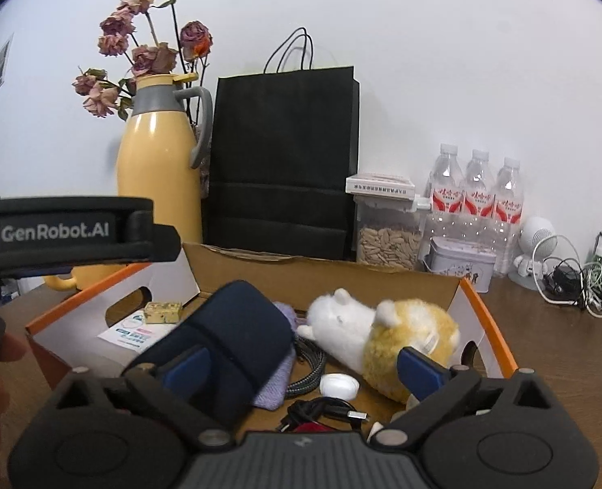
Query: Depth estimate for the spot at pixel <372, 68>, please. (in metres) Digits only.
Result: 0.489
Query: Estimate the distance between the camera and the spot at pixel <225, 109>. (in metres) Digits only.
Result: 0.490
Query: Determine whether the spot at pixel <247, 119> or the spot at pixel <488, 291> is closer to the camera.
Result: spot at pixel <488, 291>
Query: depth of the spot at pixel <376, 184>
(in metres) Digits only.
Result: 0.397
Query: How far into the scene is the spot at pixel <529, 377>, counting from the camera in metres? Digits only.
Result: 0.069
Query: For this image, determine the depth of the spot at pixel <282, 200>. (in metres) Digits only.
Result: 0.488
